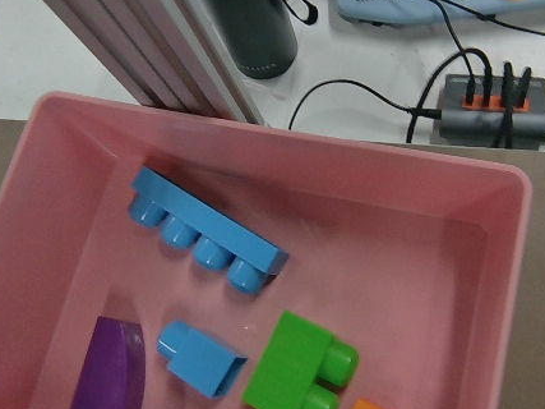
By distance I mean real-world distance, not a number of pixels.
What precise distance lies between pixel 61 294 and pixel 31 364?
5.4 cm

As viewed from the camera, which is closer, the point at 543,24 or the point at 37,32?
the point at 543,24

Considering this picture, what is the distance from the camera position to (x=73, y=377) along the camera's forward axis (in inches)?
17.87

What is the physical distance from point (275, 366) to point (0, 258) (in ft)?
0.64

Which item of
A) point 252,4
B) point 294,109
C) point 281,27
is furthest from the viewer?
point 294,109

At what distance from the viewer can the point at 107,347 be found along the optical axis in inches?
16.46

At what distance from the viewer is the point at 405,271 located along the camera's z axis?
418mm

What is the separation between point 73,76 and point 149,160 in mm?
261

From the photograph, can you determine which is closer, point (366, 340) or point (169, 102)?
point (169, 102)

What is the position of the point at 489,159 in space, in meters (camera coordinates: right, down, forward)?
(0.162, -0.034, 0.431)

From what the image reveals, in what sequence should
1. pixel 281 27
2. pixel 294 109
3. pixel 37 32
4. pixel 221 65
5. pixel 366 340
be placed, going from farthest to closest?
pixel 37 32 → pixel 294 109 → pixel 281 27 → pixel 366 340 → pixel 221 65

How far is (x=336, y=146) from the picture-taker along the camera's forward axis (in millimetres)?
353

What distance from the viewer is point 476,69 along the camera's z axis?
567 mm

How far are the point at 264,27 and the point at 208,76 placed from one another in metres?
0.22

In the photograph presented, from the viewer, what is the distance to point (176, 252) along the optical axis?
0.46 metres

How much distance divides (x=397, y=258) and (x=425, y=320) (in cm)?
4.7

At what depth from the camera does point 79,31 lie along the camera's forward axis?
313 millimetres

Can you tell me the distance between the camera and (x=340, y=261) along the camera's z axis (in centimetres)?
43.1

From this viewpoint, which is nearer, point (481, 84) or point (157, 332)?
point (157, 332)

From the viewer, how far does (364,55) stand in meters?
0.60

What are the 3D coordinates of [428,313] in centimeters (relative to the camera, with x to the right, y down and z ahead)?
(10.8, 7.5, 40.6)

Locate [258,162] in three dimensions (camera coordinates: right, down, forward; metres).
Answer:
(-0.010, -0.030, 0.423)

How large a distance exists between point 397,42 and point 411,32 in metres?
0.02
